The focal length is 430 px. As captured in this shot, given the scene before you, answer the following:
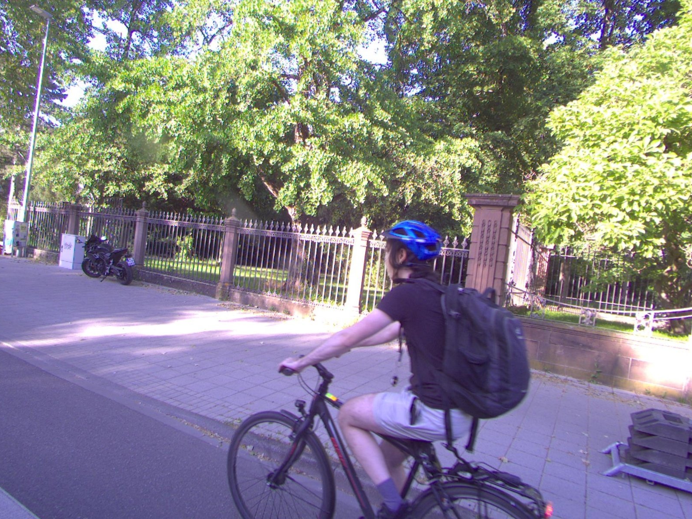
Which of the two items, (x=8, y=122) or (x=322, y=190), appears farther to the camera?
(x=8, y=122)

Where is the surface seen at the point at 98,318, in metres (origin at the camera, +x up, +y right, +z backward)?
(-1.01, -4.34, -7.37)

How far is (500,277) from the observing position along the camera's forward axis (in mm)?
7286

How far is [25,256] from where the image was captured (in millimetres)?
15649

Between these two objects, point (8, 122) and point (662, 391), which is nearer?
point (662, 391)

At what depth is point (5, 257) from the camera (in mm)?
15043

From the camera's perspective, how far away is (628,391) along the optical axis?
629 cm

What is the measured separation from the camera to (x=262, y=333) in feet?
24.8

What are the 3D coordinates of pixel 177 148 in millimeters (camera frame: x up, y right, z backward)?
(2634, -4141, -10509)

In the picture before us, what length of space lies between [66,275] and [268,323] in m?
7.33

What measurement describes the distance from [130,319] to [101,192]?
1382cm

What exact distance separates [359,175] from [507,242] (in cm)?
349

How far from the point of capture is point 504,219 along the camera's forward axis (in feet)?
24.0

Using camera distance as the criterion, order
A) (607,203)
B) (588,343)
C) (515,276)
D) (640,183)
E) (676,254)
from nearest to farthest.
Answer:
(640,183) → (607,203) → (588,343) → (676,254) → (515,276)

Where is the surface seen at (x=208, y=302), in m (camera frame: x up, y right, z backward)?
(-0.98, -3.27, -10.04)

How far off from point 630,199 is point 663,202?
33cm

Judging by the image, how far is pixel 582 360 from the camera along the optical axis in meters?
6.68

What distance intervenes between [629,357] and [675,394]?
2.30 feet

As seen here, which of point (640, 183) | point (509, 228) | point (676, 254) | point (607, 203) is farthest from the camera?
point (676, 254)

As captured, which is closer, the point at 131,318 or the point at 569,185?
the point at 569,185

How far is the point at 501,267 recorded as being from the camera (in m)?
7.29

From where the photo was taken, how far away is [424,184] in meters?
10.6

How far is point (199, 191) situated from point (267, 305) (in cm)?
2293
